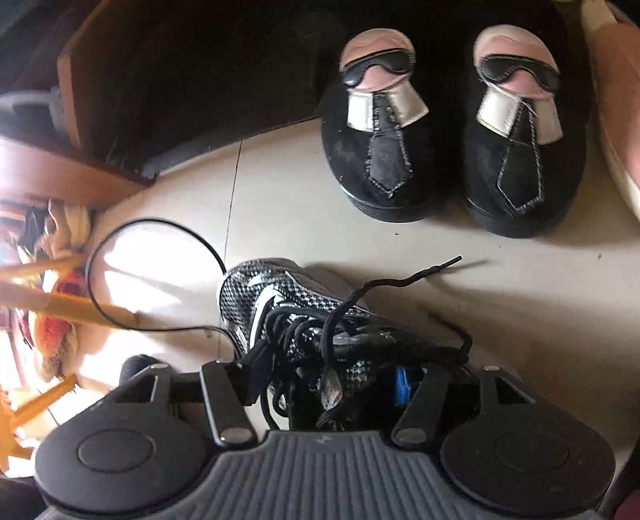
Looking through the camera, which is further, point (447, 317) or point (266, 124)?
point (266, 124)

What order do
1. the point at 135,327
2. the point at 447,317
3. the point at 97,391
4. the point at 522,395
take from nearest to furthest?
the point at 522,395
the point at 447,317
the point at 135,327
the point at 97,391

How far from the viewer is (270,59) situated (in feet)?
0.99

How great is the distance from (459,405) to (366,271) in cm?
15.8

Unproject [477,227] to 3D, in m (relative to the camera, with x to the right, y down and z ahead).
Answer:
(0.108, -0.035, 0.189)

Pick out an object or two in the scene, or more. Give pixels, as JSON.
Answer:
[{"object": "black-and-silver sneaker", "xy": [304, 320]}]

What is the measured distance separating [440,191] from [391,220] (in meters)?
0.04

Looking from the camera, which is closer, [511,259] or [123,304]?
[511,259]

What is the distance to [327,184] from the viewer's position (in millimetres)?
247

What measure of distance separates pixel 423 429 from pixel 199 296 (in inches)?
11.74

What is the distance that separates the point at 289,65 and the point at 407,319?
1.005 ft

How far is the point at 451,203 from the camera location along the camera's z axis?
0.649 ft

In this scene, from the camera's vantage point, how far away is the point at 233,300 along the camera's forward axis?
0.20m

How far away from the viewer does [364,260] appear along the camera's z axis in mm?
227

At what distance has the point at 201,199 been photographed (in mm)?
324

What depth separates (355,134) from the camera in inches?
6.90

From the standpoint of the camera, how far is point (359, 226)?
230 millimetres

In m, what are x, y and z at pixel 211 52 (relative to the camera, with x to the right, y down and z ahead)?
(-0.183, -0.368, 0.362)
